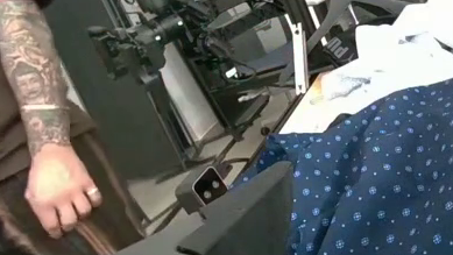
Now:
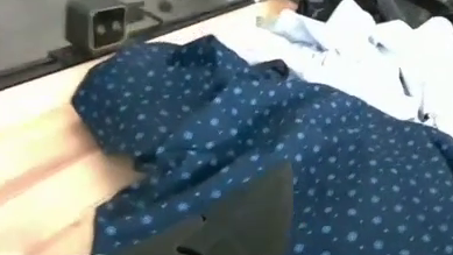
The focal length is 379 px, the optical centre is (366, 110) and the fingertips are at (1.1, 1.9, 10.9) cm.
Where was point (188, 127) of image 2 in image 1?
[291, 210]
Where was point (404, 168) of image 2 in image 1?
out of view
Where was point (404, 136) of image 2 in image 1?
out of view
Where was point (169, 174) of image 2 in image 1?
out of view
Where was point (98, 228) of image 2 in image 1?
out of view
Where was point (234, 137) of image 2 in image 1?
[331, 192]
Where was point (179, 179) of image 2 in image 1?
[307, 253]
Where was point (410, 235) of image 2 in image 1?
out of view
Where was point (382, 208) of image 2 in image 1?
out of view
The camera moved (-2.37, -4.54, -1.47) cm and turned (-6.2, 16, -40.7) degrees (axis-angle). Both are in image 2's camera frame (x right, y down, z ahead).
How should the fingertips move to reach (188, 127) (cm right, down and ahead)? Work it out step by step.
Same point in image 1: (291, 210)
Lens distortion: small
Corrected for the turn = (291, 210) rotated by (6.2, -16, 40.7) degrees = (142, 61)
Disparity in y = 61 − 127 = -66 px
Pixels from centre = 61 − 110 = -49 px
Depth = (focal length × move down − pixels from centre × move ahead) ÷ disparity = (379 × (-4.54) − (-49) × (-1.47)) ÷ (-66) = (-1720.66 − 72.03) ÷ (-66) = -1792.69 ÷ (-66) = 27.2 cm
Right of the camera = (x − centre x) × depth ÷ focal length = (188 − 366) × 27.2 ÷ 379 = -12.8 cm
Down from the camera = (y − centre y) × depth ÷ focal length = (127 − 110) × 27.2 ÷ 379 = 1.2 cm
Offset = (right, down, depth) − fingertips = (-12.8, 1.2, 27.2) − (1.1, 1.9, 10.9) = (-13.9, -0.7, 16.3) cm
Is that point where the fingertips would close? no
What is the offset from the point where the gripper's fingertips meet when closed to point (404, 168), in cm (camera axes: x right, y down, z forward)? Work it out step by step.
Same point in image 1: out of view, so can't triangulate
Depth ≈ 29.6 cm
Right of the camera = (x − centre x) × depth ÷ focal length = (404 − 366) × 29.6 ÷ 379 = 3.0 cm
Down from the camera = (y − centre y) × depth ÷ focal length = (168 − 110) × 29.6 ÷ 379 = 4.5 cm
Offset = (right, down, depth) − fingertips = (3.0, 4.5, 29.6) − (1.1, 1.9, 10.9) = (1.9, 2.6, 18.7) cm
Is that point where the fingertips would close? no
